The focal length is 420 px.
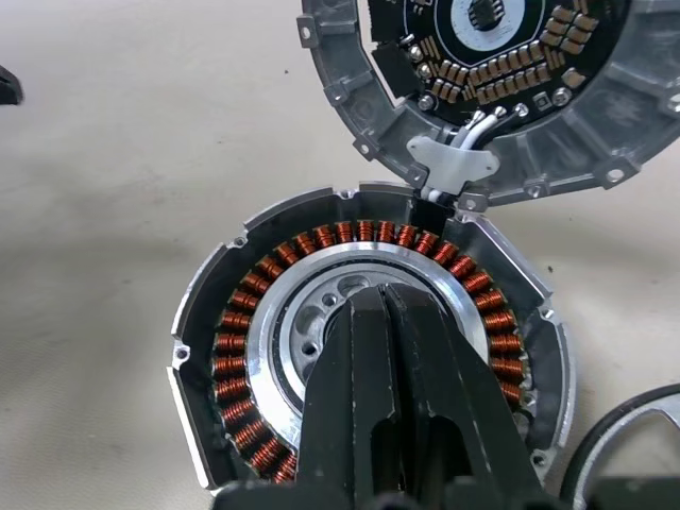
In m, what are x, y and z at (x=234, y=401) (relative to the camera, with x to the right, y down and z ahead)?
(-0.024, 0.034, 0.098)

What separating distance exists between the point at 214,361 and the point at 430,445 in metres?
0.061

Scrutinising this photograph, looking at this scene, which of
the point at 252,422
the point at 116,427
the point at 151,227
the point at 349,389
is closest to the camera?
the point at 349,389

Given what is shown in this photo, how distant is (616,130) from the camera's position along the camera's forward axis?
8.5cm

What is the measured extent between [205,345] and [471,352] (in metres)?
0.066

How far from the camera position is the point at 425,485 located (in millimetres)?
60

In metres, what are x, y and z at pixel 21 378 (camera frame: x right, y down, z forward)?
(-0.098, 0.038, 0.128)

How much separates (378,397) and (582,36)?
0.079 meters

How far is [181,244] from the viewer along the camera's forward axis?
0.497ft

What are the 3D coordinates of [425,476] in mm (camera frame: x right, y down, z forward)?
(13, 32, 61)

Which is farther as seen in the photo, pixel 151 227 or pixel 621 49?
pixel 151 227

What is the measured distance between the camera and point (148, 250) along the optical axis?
0.152 metres

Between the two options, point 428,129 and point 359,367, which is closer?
point 359,367

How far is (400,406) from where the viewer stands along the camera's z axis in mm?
62

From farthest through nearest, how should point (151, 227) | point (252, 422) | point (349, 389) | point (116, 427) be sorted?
point (151, 227) → point (116, 427) → point (252, 422) → point (349, 389)

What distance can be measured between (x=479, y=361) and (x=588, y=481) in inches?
2.27

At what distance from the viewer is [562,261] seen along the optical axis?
0.138 m

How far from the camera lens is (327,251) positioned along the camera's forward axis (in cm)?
11.2

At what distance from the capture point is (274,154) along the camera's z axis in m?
0.169

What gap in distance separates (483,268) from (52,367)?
133 mm

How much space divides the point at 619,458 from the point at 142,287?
0.485ft

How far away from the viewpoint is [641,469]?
10.3 cm
